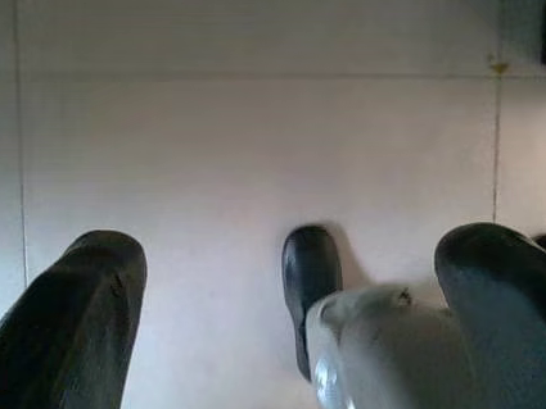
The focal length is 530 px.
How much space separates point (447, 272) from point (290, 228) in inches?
21.13

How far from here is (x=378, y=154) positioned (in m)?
0.64

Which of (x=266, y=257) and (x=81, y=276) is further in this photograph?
(x=266, y=257)

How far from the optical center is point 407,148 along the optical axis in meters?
0.64

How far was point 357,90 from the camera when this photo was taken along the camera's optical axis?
25.30 inches

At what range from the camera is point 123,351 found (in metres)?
0.09

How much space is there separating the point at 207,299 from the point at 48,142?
274 millimetres

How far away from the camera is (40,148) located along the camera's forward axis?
24.81 inches

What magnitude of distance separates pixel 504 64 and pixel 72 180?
21.30 inches

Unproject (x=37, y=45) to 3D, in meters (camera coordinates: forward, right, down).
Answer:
(0.623, -0.283, -0.192)

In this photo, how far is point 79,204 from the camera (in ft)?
2.08

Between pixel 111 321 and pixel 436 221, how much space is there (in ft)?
1.99

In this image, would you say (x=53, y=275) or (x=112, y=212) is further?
(x=112, y=212)

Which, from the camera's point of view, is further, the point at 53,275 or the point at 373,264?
the point at 373,264

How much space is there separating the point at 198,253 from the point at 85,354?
579mm

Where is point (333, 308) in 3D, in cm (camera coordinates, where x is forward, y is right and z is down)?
(49.5, 5.7, 9.9)

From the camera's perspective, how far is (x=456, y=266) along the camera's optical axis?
99 mm

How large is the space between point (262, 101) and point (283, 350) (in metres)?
0.31

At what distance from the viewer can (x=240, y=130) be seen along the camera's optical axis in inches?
25.02

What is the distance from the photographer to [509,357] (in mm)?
79

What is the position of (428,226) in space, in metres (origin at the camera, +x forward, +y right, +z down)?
(0.641, 0.189, 0.027)
